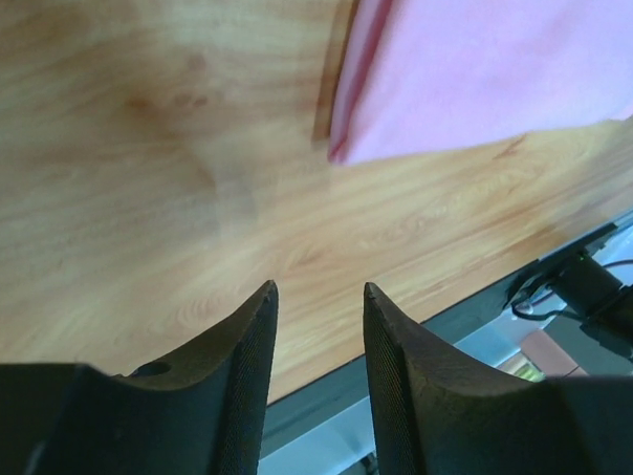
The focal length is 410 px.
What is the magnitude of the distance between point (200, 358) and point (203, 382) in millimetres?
19

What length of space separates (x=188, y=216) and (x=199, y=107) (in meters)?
0.042

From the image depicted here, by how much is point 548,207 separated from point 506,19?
0.890 ft

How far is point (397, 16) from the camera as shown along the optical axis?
0.107 metres

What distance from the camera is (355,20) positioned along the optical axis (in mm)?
120

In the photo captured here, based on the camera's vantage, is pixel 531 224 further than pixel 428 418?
Yes

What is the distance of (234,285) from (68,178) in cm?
9.0

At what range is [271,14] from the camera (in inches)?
4.25

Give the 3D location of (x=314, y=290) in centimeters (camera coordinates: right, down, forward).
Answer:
(-0.1, 3.0, 23.1)

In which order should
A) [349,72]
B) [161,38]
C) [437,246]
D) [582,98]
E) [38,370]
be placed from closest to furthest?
1. [38,370]
2. [161,38]
3. [349,72]
4. [582,98]
5. [437,246]

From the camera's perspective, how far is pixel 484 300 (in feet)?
1.487

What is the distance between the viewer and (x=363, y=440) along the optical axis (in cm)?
67.4

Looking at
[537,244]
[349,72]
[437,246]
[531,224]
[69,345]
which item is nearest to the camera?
[349,72]

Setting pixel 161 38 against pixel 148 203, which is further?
pixel 148 203

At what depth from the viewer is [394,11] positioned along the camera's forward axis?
10.7 centimetres

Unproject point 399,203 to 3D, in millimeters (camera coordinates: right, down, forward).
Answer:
(44, -18, 214)

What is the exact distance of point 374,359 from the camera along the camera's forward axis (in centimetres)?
10.9

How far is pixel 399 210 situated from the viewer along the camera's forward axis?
21.8cm

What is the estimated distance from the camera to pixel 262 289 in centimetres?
13.3

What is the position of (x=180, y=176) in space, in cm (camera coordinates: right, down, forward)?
(-4.3, -1.9, 13.0)

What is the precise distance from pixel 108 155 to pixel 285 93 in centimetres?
5.5

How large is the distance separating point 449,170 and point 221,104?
0.137 metres

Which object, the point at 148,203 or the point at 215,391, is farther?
the point at 148,203
